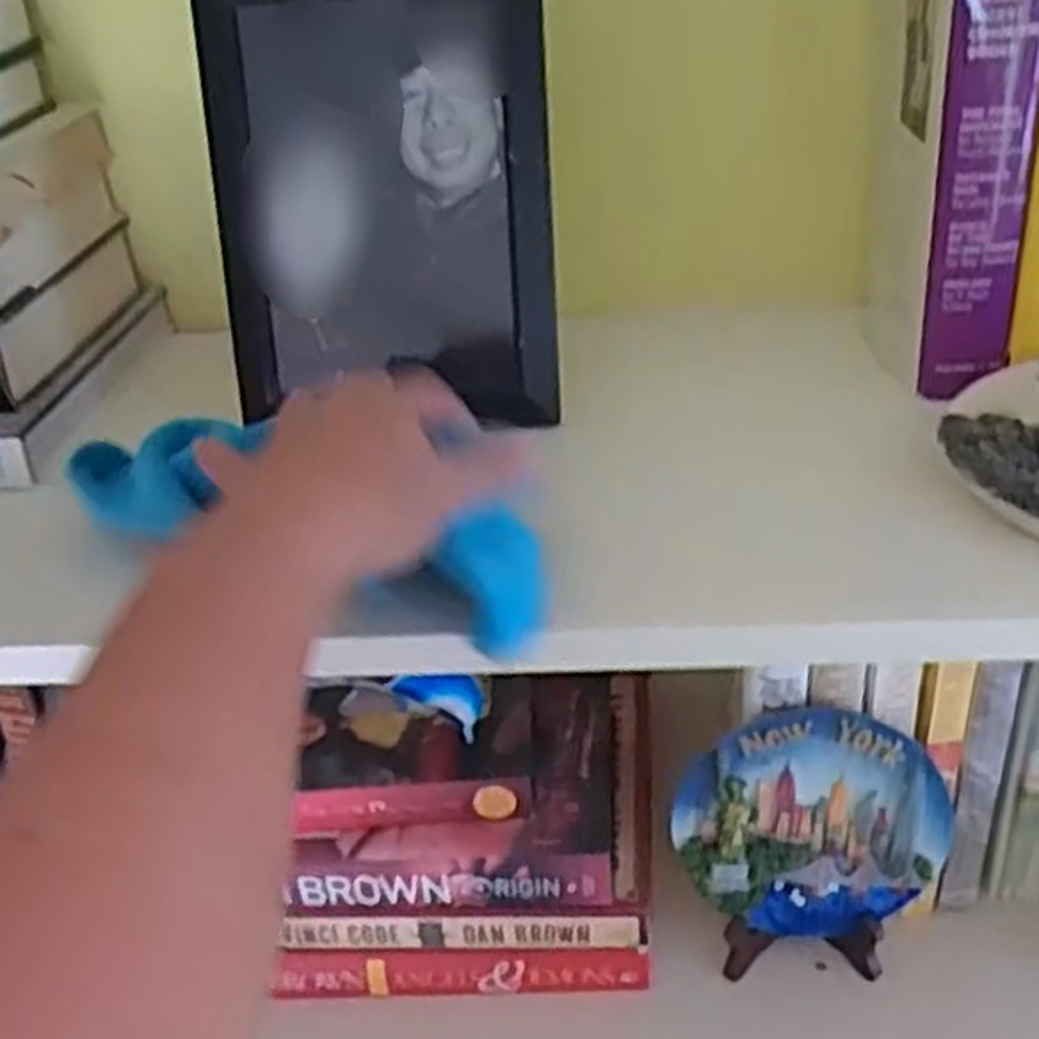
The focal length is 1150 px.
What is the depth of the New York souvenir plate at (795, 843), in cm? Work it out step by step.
Endpoints: (669, 836), (952, 836)
True size ≈ 15.1 cm
Size in the image = 952 - 669 = 283 px
Distance from the camera = focal length * true size / size in the image = 1150 * 15.1 / 283 = 61.4 cm
